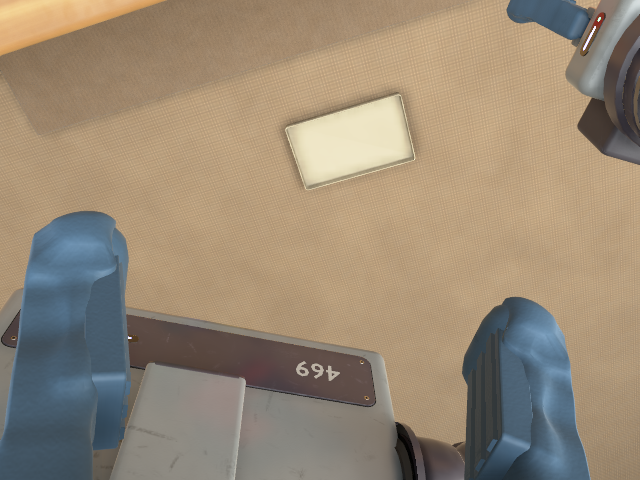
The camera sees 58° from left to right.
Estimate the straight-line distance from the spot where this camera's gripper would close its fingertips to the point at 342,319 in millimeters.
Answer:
2064

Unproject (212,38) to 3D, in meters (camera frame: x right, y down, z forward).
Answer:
(-0.300, -0.562, 1.620)

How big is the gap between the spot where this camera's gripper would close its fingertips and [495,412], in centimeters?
4.4

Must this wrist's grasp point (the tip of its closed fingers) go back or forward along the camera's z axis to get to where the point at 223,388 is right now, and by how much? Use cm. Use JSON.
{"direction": "forward", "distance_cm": 22.0}

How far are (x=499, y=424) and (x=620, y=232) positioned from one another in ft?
7.091

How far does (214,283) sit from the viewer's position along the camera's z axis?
206.6 cm

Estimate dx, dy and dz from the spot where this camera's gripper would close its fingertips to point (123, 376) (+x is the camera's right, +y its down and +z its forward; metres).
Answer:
(-0.025, 0.007, -0.041)

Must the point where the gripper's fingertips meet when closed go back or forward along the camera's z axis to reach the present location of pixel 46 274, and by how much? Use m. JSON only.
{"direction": "back", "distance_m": 0.028}

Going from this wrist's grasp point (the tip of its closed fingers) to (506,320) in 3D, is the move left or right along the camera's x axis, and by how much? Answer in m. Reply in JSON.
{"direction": "right", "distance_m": 0.040}

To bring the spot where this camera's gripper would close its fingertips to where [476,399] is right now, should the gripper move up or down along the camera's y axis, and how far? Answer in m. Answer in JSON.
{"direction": "down", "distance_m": 0.018}

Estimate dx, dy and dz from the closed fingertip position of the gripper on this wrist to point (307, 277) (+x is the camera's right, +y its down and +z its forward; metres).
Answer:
(-0.042, 0.121, 1.941)

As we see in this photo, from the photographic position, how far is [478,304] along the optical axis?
84.54 inches

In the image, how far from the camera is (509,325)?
114 millimetres

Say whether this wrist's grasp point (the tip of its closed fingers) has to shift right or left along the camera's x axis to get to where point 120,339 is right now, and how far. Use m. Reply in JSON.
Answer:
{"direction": "left", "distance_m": 0.027}

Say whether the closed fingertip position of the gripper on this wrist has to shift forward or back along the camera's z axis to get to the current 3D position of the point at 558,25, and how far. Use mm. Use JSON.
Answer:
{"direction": "forward", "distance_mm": 160}

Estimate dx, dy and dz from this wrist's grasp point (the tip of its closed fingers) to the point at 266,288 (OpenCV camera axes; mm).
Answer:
(-189, 162, 1961)

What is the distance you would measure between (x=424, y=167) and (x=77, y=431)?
1.840m

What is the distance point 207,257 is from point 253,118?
1.740 ft

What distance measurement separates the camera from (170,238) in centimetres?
196.6

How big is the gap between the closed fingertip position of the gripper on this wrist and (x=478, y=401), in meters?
0.040
